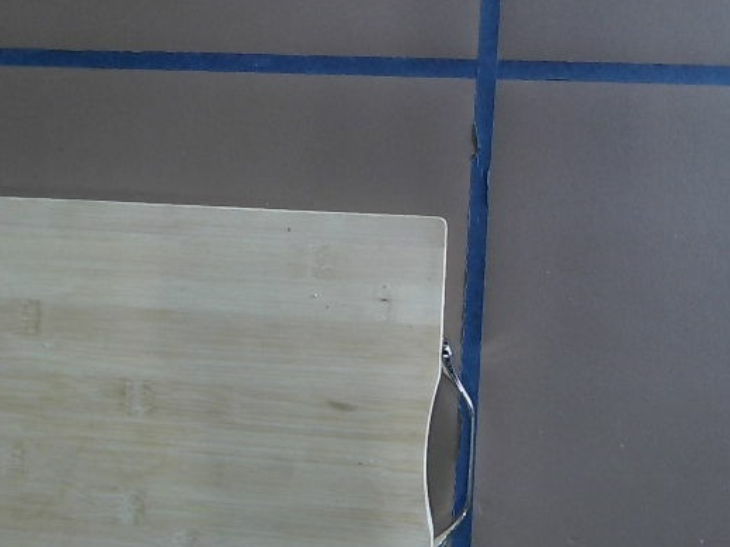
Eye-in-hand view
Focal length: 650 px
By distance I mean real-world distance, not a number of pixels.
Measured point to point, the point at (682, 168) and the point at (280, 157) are 8.4 inches apart.
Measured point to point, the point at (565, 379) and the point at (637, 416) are 1.6 inches apart.
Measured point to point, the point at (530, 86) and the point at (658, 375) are 6.5 inches apart.
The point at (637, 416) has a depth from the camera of 13.3 inches.
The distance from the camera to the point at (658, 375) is 13.2 inches.
